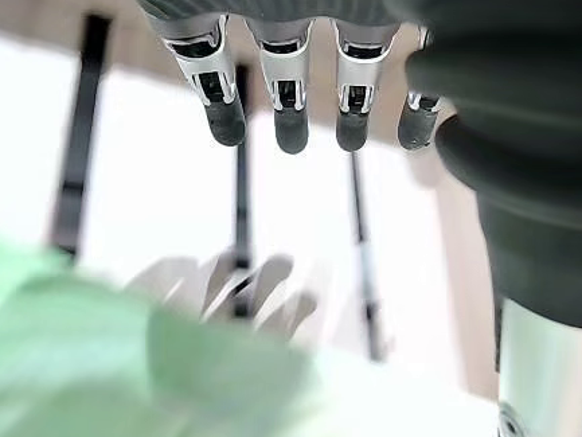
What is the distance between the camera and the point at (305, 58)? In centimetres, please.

Roughly 14.9 cm.

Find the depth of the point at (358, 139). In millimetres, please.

It's about 179 mm away.

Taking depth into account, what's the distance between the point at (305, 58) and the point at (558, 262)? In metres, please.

approx 0.112 m

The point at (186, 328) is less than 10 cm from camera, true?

no

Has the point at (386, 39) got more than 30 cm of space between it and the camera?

no

